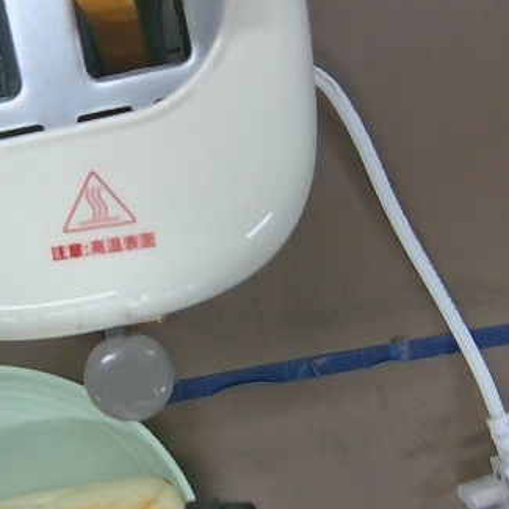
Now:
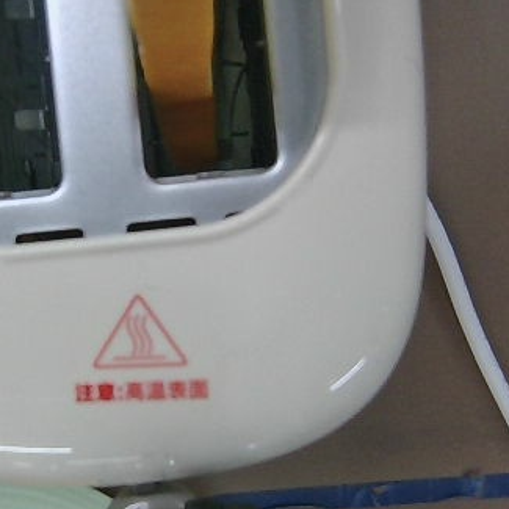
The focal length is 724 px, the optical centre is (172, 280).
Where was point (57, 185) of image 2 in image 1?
[16, 92]
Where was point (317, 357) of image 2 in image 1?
[236, 209]
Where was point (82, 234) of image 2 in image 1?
[42, 128]
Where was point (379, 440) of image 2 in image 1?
[317, 318]
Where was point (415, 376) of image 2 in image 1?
[344, 259]
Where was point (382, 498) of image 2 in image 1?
[323, 369]
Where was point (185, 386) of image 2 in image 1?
[137, 238]
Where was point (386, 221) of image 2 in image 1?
[281, 97]
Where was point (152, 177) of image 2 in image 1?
[94, 77]
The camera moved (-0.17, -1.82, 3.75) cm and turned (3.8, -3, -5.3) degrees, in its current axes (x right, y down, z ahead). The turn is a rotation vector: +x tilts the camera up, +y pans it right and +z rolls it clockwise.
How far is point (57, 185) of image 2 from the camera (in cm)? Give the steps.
In image 1: (16, 92)
Lens distortion: small
Without the rotation = (16, 92) rotated by (-3.8, 3, 5.3) degrees = (73, 132)
Disparity in y = 132 - 185 = -53 px
Pixels from centre = 132 - 280 = -148 px
Depth = (focal length × move down - pixels from centre × move ahead) / disparity = (724 × (-1.82) - (-148) × 3.75) / (-53) = (-1317.68 - (-555)) / (-53) = -762.68 / (-53) = 14.4 cm
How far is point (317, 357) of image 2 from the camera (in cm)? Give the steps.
In image 1: (236, 209)
Lens distortion: small
Without the rotation = (236, 209) rotated by (-3.8, 3, 5.3) degrees = (278, 265)
Disparity in y = 265 - 357 = -92 px
Pixels from centre = 265 - 280 = -15 px
Depth = (focal length × move down - pixels from centre × move ahead) / disparity = (724 × (-1.82) - (-15) × 3.75) / (-92) = (-1317.68 - (-56.25)) / (-92) = -1261.43 / (-92) = 13.7 cm
